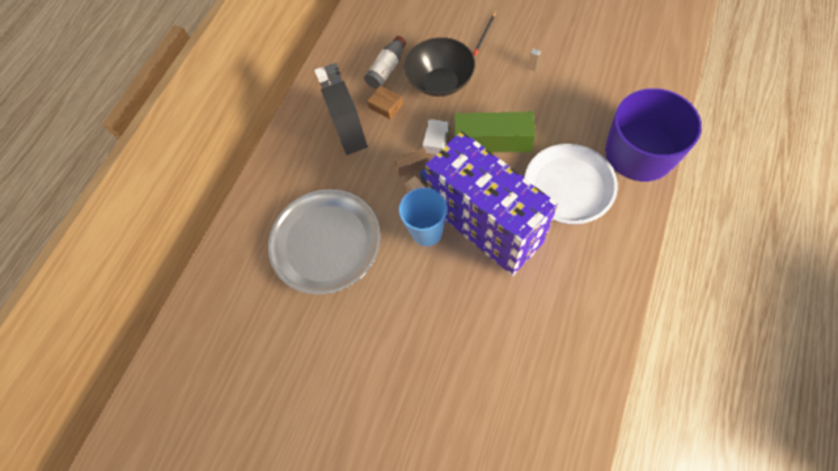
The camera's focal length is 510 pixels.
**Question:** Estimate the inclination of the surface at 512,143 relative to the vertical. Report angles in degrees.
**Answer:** 0°

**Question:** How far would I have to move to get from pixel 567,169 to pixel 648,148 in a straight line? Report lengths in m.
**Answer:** 0.177 meters

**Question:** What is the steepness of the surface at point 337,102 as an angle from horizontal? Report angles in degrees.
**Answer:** 0°

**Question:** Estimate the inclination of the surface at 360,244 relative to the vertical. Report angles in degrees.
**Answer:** 88°

